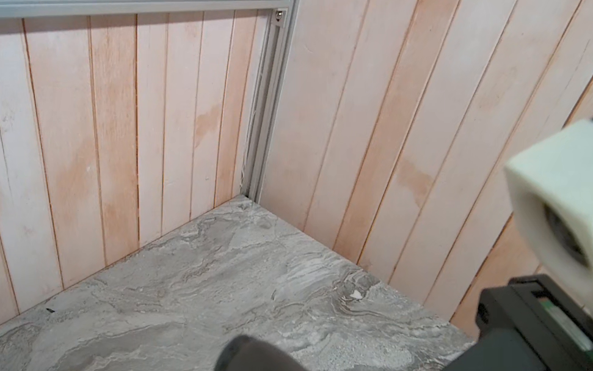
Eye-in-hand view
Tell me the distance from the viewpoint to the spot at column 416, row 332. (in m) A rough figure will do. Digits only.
0.64
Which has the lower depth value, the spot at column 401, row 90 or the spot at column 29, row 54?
spot at column 29, row 54
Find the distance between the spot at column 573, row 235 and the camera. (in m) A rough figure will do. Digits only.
0.09
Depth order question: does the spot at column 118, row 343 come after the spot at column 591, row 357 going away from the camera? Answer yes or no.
yes
